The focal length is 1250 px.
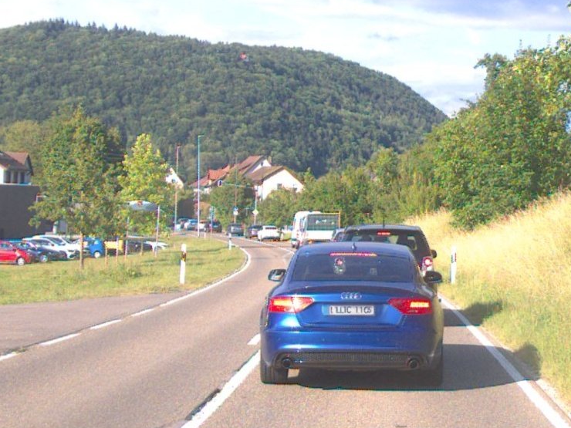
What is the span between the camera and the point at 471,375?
13.3 m

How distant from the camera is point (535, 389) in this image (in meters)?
12.1

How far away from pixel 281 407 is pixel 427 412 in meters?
1.28

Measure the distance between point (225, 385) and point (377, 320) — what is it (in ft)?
5.75

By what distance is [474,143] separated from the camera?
208 ft

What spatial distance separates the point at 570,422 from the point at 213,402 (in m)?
3.20

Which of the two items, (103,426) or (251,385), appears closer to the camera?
(103,426)

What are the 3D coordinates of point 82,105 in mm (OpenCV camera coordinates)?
(-9081, -4672, 57828)

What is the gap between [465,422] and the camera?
992 centimetres

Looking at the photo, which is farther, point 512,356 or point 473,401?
point 512,356

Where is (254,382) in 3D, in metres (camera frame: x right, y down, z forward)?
(-0.31, 1.62, 12.73)

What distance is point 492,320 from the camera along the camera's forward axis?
816 inches

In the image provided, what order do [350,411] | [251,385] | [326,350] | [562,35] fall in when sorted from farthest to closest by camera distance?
[562,35] → [251,385] → [326,350] → [350,411]

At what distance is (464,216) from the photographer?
207 ft

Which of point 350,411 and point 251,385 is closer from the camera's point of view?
point 350,411

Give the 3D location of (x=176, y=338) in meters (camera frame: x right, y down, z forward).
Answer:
(-1.50, 1.66, 17.61)

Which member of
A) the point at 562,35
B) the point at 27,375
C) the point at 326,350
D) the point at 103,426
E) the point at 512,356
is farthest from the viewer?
the point at 562,35

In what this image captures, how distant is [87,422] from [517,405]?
146 inches

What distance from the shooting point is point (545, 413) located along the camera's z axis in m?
10.5

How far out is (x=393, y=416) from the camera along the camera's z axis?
10.3 meters

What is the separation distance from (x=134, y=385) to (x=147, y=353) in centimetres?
321

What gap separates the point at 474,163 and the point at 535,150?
731 centimetres

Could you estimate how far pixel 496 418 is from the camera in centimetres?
1023
